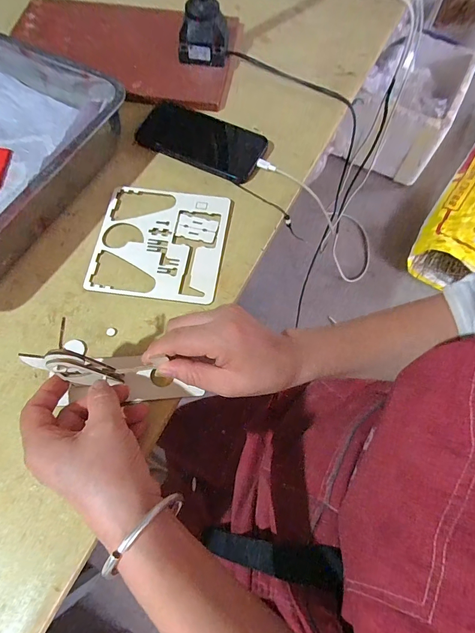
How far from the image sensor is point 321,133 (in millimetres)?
506

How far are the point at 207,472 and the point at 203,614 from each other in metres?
0.339

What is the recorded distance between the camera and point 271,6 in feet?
2.176

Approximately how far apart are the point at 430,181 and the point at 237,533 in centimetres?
154.6

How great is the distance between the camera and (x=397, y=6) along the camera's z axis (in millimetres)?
644

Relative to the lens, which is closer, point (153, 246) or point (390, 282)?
point (153, 246)

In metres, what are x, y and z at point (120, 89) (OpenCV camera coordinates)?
(-0.134, -0.253, 0.430)

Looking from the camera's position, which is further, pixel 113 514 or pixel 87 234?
pixel 87 234

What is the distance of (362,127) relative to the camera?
1392mm

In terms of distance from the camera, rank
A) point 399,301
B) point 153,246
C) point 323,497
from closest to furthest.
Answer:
point 323,497
point 153,246
point 399,301

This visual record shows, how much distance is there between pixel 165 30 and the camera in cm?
56.4

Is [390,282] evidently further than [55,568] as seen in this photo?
Yes

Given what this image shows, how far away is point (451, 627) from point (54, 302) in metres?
0.409

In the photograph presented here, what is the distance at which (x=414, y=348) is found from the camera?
1.088 feet

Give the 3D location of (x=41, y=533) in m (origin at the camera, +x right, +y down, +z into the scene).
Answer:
(-0.165, 0.184, 0.274)

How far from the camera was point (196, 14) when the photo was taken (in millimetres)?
501

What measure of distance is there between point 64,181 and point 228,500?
0.470m

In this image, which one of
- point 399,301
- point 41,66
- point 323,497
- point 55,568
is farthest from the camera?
point 399,301

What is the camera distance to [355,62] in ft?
1.877

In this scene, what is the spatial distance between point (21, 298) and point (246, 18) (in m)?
0.581

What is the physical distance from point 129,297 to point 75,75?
0.934ft

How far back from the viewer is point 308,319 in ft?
3.871

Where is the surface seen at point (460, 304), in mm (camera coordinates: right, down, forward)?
(216, -8, 348)
